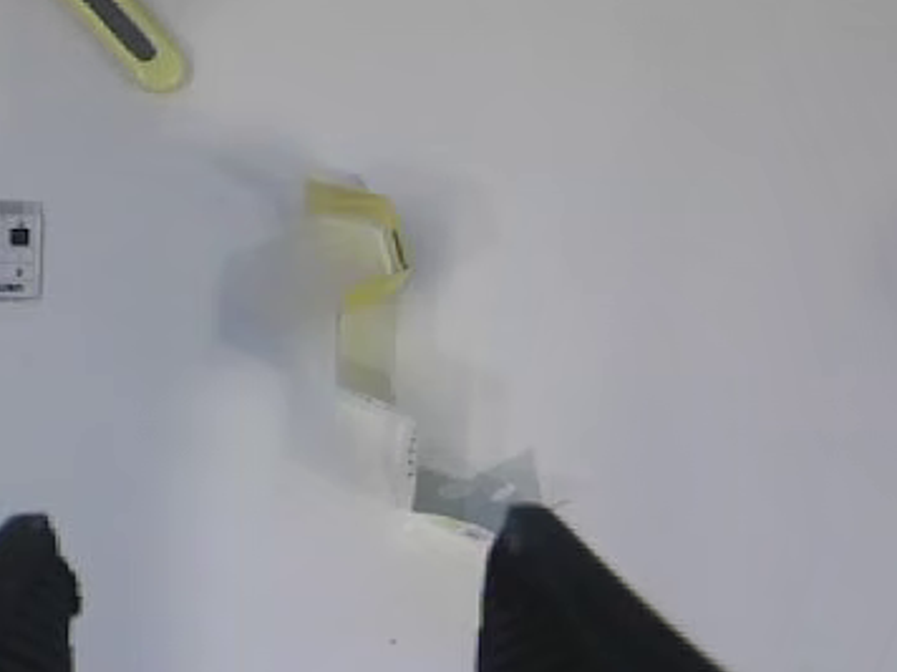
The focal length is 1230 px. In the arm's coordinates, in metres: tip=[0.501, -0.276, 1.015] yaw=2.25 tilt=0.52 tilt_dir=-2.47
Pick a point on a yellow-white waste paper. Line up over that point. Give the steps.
Yellow-white waste paper: pixel (389, 361)
Going straight down, the gripper lands at: (250, 450)
Offset right in the image: about 0.041 m
Offset up in the image: about 0.025 m
Image right, in the arm's axes = (cos(yaw), sin(yaw)) = (cos(2.25), sin(2.25)) = (-0.628, 0.778)
Image up, in the arm's axes = (-sin(yaw), cos(yaw)) = (-0.778, -0.628)
Move = offset right * image right + offset up * image up = 0.041 * (-0.628, 0.778) + 0.025 * (-0.778, -0.628) = (-0.045, 0.016) m
Goal = tip + move = (0.501, -0.276) + (-0.045, 0.016) = (0.456, -0.260) m
Length of the move = sqrt((-0.045)^2 + 0.016^2) = 0.048 m
Lined up before moving (within 0.02 m)? 0.048 >= 0.02, so no
